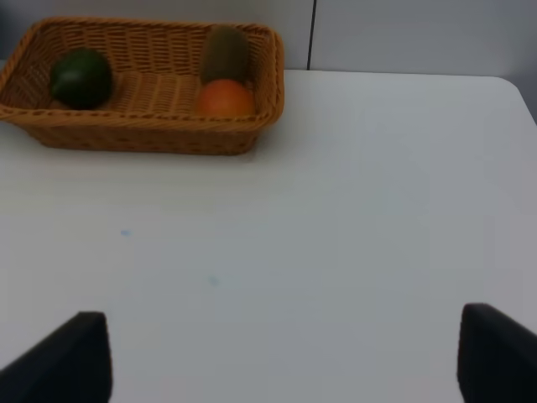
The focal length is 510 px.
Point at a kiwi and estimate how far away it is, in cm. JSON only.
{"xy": [224, 58], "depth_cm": 59.9}
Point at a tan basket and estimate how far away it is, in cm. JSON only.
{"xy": [153, 56], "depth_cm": 65.5}
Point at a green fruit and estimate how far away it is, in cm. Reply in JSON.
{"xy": [80, 77], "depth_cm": 56.7}
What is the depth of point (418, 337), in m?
0.42
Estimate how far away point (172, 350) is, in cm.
40.4
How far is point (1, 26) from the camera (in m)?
0.67
